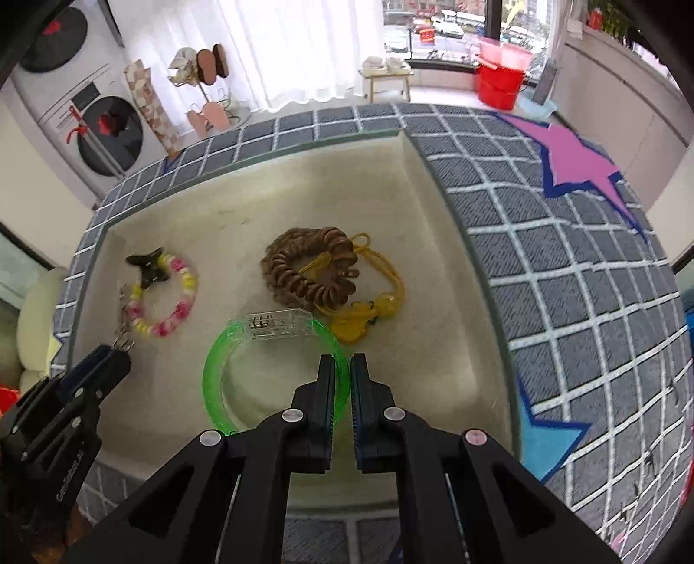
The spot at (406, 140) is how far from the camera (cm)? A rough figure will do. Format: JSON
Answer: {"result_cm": 16}
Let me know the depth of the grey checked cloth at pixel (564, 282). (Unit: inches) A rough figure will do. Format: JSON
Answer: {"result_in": 5}
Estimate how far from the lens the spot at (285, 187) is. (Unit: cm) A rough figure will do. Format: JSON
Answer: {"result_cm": 19}
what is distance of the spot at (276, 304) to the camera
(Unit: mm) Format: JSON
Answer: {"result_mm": 150}
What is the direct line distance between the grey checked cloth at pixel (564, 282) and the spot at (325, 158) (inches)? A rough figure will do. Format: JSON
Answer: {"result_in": 7}
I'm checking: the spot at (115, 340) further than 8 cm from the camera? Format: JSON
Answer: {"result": true}
